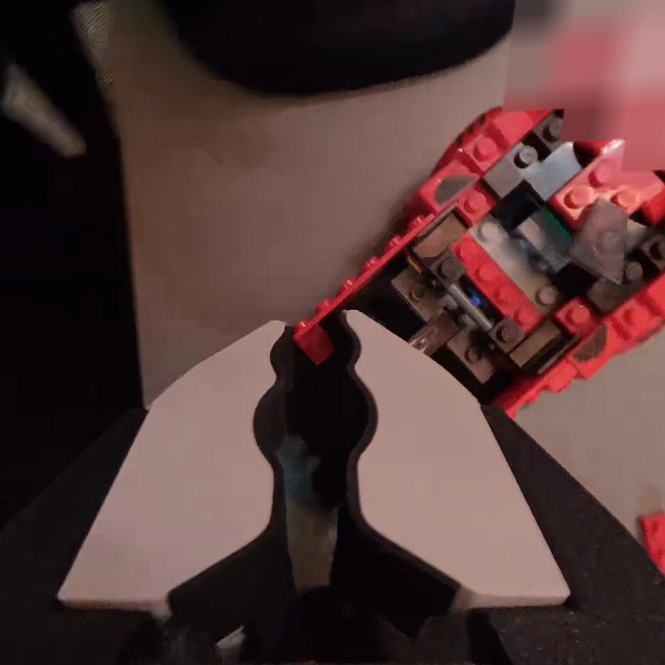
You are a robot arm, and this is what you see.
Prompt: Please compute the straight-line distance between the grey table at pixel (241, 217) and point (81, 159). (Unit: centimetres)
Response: 5.4 centimetres

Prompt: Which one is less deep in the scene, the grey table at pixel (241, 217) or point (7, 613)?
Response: point (7, 613)

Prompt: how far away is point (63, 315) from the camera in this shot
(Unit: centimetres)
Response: 15.6 centimetres

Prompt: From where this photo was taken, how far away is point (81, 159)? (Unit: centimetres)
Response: 15.9 centimetres

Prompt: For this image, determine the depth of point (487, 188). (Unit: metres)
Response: 0.131 metres

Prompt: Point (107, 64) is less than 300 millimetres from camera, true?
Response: yes

